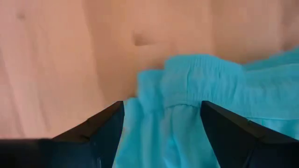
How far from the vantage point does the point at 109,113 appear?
0.08 metres

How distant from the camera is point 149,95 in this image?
6.15 inches

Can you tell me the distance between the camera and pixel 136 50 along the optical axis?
181mm

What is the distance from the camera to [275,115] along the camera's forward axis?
0.404ft

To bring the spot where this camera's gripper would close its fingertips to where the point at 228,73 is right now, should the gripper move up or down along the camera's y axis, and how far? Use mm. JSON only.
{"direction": "up", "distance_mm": 28}

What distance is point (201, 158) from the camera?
0.11m

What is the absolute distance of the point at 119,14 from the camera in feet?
0.57

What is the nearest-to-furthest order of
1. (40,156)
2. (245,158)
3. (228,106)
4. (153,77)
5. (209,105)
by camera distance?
(40,156) → (245,158) → (209,105) → (228,106) → (153,77)

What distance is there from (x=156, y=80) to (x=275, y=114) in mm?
106

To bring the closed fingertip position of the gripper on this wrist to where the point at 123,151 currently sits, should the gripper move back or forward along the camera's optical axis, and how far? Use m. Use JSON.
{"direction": "forward", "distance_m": 0.044}

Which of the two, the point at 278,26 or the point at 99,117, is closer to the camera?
the point at 99,117

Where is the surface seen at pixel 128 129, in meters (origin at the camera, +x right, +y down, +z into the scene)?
(-0.021, 0.048, 0.157)

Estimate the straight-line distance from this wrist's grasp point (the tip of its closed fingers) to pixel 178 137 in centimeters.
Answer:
2.5

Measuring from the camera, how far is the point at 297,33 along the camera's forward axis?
202 mm

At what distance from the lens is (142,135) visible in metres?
0.15

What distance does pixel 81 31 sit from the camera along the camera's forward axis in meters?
0.17

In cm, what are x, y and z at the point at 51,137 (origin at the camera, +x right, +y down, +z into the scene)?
(-11.9, 6.6, 18.4)

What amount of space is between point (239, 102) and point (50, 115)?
20.3 centimetres

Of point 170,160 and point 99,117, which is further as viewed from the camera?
point 170,160

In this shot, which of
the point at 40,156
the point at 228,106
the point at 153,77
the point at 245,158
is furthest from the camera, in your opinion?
the point at 153,77

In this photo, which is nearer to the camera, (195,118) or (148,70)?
(195,118)

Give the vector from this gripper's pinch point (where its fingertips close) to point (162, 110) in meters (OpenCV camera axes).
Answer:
(0.003, 0.008, 0.040)

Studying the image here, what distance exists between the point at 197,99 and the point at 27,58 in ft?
0.61

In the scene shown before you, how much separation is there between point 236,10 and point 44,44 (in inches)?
9.19

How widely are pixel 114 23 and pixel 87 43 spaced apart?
38 millimetres

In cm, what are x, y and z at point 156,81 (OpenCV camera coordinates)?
(0.8, -0.2, 15.8)

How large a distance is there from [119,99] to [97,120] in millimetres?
115
